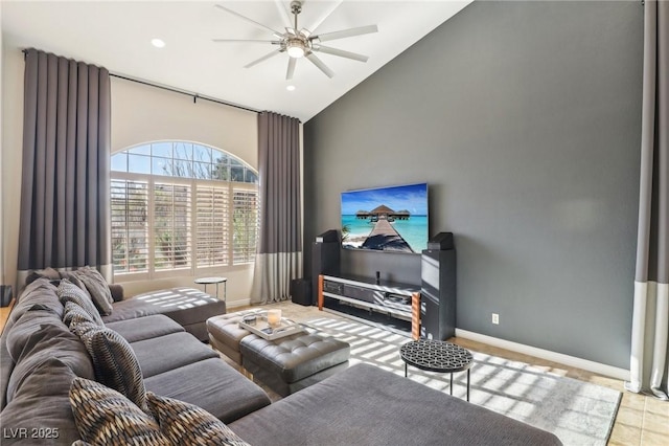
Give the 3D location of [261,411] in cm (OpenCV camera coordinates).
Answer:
(-34, 88, 150)

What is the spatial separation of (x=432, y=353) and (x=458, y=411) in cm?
62

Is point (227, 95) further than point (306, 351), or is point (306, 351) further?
point (227, 95)

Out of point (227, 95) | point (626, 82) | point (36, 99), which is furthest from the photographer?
point (227, 95)

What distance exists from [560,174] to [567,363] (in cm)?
180

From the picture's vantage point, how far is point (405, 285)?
4.22 meters

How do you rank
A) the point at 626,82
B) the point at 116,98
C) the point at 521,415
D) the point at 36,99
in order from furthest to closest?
the point at 116,98, the point at 36,99, the point at 626,82, the point at 521,415

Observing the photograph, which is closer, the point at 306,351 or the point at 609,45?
the point at 306,351

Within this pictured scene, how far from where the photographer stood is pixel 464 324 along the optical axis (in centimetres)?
374

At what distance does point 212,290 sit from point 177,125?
2.48 m

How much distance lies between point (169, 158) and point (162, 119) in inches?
20.3

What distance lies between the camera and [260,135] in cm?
521

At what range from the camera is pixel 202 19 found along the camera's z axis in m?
3.22

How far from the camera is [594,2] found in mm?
2891

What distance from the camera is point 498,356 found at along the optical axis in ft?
10.5

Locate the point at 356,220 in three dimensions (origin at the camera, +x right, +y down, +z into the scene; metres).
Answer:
(0.34, -0.04, 4.80)

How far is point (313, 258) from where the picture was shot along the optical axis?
5.14m

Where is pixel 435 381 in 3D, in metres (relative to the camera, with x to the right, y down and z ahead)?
(0.85, 1.33, 2.68)

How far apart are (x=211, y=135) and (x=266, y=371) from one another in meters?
3.73

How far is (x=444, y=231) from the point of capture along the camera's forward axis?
391 centimetres

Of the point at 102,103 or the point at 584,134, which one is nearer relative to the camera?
the point at 584,134

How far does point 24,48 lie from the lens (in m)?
3.36

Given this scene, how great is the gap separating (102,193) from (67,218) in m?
0.44
